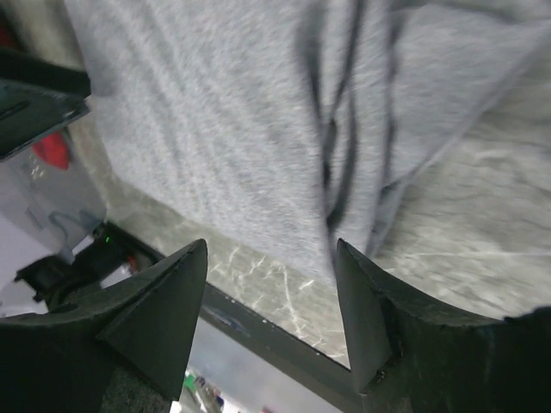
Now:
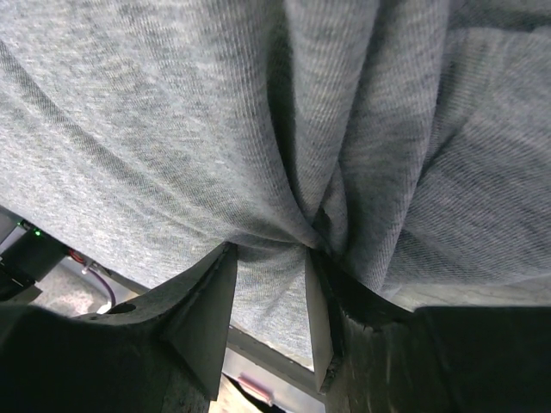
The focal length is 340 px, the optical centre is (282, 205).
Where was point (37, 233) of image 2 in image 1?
[106, 239]
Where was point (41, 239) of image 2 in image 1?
[108, 245]
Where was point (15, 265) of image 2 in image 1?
[87, 263]
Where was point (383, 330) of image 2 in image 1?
on the gripper
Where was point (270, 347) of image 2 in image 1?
[299, 338]
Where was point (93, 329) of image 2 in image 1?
on the gripper
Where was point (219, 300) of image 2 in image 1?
on the gripper
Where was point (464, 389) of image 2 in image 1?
on the gripper
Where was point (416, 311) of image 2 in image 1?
on the gripper
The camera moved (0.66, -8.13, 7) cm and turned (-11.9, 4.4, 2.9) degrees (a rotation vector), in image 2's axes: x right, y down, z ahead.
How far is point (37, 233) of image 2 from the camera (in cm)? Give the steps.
Same point in image 1: (106, 239)
Lens distortion: small
With the camera's turn undone = (106, 239) rotated by (11.9, -4.4, -2.9) degrees = (72, 178)
Disparity in y = 178 - 233 = -55 px
Pixels from centre = 178 - 205 = -27 px
Depth = (focal length * move down - pixels from centre * move ahead) / disparity = (340 * (-8.13) - (-27) * 7) / (-55) = (-2764.2 - (-189)) / (-55) = -2575.2 / (-55) = 46.8 cm
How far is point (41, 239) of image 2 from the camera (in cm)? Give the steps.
Same point in image 1: (108, 245)
Lens distortion: small
With the camera's turn undone = (108, 245) rotated by (11.9, -4.4, -2.9) degrees = (75, 184)
Disparity in y = 184 - 239 = -55 px
Pixels from centre = 184 - 205 = -21 px
Depth = (focal length * move down - pixels from centre * move ahead) / disparity = (340 * (-8.13) - (-21) * 7) / (-55) = (-2764.2 - (-147)) / (-55) = -2617.2 / (-55) = 47.6 cm
